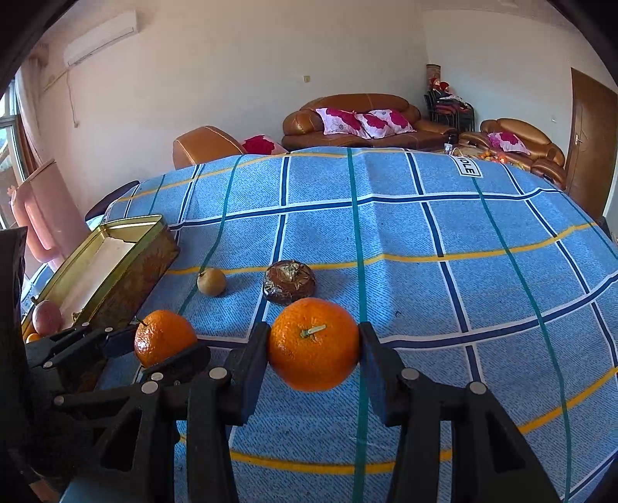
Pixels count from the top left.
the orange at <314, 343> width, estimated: 0.040m
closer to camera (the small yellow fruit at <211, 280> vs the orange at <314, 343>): The orange
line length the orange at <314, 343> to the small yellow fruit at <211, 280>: 0.132m
